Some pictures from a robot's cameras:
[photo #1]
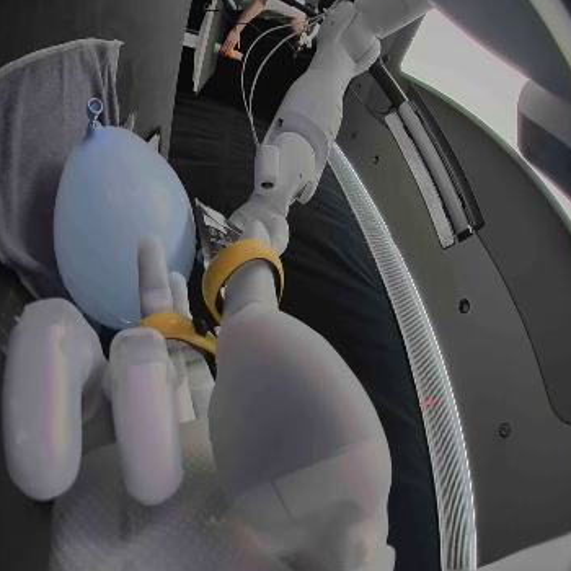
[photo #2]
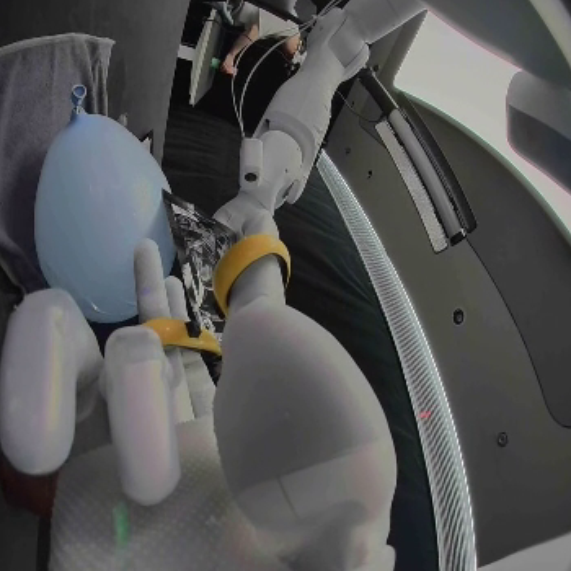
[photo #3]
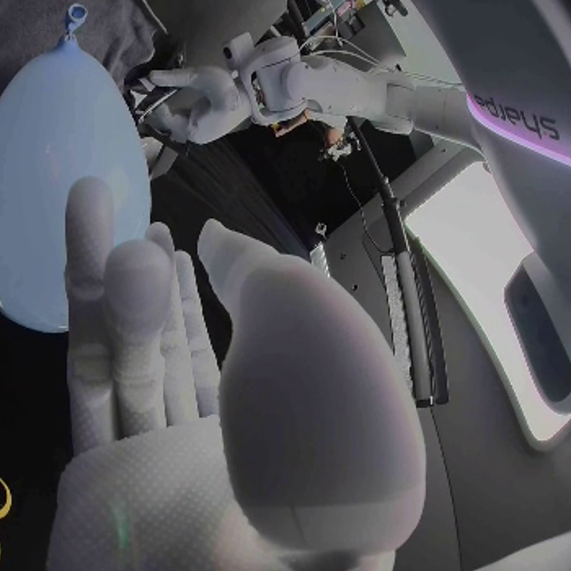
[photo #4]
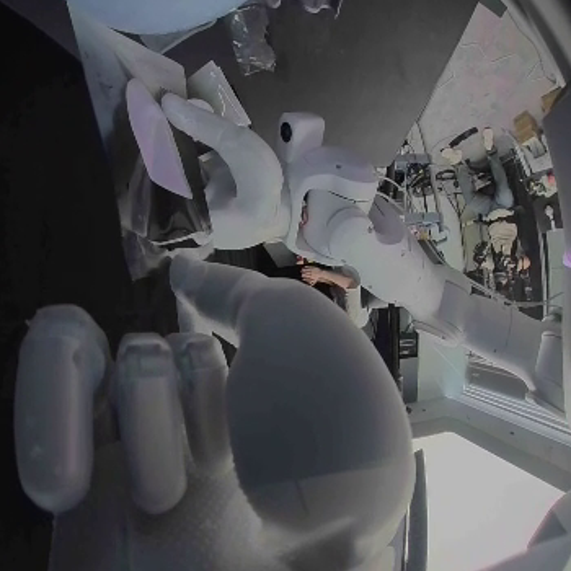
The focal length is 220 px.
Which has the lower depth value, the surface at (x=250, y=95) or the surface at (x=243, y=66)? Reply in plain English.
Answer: That would be the surface at (x=243, y=66).
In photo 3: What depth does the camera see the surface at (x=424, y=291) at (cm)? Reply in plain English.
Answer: I'd estimate 56.5 cm.
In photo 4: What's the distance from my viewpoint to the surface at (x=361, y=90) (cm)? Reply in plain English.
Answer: The surface at (x=361, y=90) sits about 37.4 cm away.
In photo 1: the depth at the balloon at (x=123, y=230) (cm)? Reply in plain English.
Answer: 14.9 cm or so.
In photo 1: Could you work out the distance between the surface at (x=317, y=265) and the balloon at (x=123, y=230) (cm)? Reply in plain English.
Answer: Around 131.7 cm, point to point.
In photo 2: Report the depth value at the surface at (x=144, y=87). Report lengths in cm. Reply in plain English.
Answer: The surface at (x=144, y=87) sits about 35.7 cm away.
